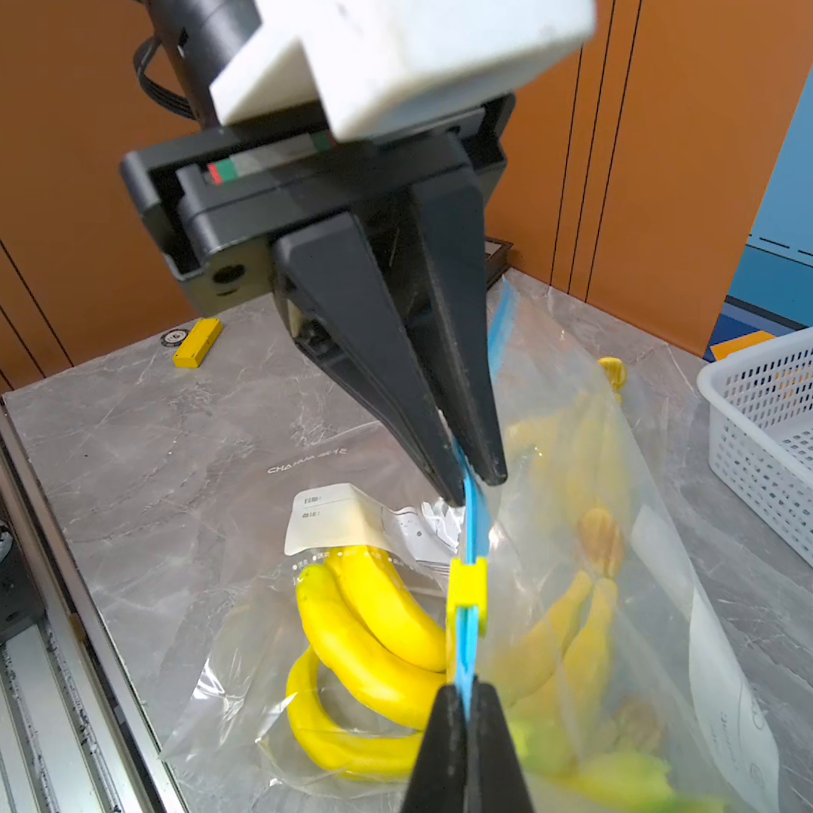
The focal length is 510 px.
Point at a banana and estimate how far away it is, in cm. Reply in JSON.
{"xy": [370, 582], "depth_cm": 34.5}
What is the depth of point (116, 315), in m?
0.725
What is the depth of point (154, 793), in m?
0.347
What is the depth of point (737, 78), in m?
0.556
